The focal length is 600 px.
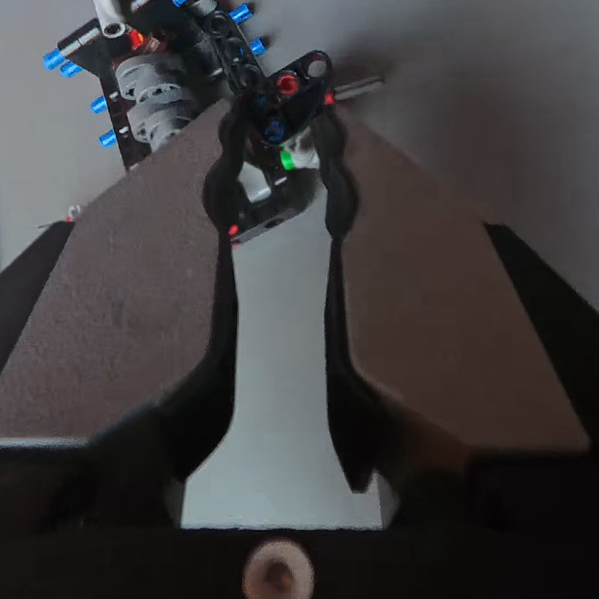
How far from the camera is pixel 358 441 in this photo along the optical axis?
0.080 meters

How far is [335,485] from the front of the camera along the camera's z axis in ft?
0.615

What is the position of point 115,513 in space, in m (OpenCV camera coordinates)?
(-0.018, 0.019, 0.063)

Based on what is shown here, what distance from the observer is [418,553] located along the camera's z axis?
0.058 meters

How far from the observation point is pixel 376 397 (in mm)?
73

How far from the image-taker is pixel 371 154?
0.108 meters

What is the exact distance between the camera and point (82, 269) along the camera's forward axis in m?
0.087

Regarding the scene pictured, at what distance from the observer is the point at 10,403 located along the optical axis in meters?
0.072

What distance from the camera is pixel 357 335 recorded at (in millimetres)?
79

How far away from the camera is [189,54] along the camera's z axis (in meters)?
0.190
